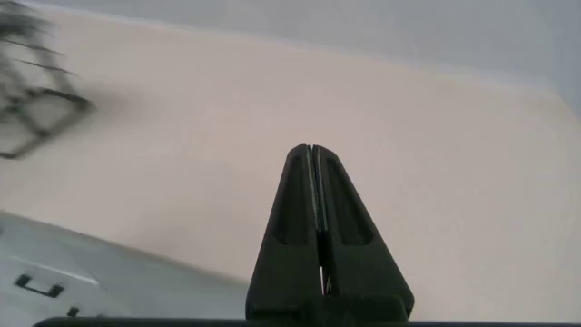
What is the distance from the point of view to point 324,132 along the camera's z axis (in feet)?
1.429

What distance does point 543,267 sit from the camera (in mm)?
306

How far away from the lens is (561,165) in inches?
15.54

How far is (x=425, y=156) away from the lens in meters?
0.408

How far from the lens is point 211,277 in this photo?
308 mm

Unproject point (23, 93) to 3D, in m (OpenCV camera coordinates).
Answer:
(-0.418, -0.110, 0.463)

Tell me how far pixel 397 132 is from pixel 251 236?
10.32 inches

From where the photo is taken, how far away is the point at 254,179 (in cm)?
37.6

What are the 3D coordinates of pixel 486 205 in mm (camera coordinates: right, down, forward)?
(236, 51, 355)

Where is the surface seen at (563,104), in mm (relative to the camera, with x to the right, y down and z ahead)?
(442, -94, 478)

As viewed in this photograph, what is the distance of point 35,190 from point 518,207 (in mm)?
576

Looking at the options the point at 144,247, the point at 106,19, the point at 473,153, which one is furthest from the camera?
the point at 106,19

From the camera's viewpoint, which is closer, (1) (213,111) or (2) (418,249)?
(2) (418,249)

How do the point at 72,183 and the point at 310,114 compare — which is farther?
the point at 310,114

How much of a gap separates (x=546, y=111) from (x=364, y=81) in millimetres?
288

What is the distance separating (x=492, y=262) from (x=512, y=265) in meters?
0.019

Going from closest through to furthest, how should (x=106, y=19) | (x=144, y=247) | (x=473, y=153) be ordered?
(x=144, y=247) → (x=473, y=153) → (x=106, y=19)

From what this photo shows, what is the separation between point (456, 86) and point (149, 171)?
0.513m

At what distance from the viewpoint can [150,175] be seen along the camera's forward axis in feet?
1.219

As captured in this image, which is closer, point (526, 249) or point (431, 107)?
point (526, 249)

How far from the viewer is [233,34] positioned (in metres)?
0.612

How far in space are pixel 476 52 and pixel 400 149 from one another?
327mm

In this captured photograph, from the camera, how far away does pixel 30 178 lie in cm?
36.3
